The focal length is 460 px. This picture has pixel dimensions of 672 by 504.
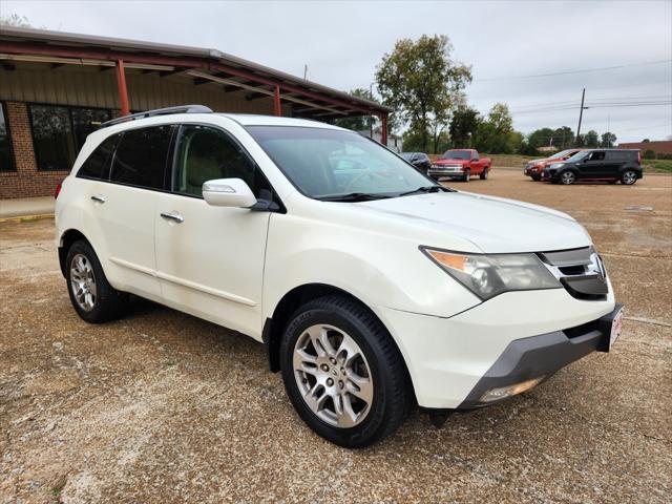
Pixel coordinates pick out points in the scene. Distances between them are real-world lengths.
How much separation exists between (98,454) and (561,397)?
102 inches

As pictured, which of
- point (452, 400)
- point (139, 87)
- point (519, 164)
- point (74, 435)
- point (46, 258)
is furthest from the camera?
point (519, 164)

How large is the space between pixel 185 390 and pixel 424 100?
1826 inches

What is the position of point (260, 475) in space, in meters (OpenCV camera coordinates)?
(-0.35, 1.03, 2.13)

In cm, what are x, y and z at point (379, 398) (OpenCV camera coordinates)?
(20, 66, 209)

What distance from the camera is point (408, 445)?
7.68ft

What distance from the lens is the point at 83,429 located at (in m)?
2.47

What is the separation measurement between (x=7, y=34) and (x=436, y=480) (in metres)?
11.9

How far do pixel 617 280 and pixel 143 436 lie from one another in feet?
16.9

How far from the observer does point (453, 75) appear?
148 feet

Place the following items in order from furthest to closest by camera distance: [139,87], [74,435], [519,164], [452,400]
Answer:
[519,164], [139,87], [74,435], [452,400]

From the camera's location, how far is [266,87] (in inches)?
687

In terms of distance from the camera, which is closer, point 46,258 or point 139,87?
point 46,258

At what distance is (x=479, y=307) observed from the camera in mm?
1911

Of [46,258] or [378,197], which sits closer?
[378,197]

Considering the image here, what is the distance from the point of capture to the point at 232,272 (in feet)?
8.87

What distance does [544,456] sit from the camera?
2.27 meters

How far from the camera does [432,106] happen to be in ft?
149

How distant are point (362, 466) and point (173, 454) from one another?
0.93m

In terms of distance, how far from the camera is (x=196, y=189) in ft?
9.85

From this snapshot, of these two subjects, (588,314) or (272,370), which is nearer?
(588,314)

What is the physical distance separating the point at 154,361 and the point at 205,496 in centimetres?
147

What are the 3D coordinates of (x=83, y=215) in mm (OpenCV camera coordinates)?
(-2069, -297, 3795)
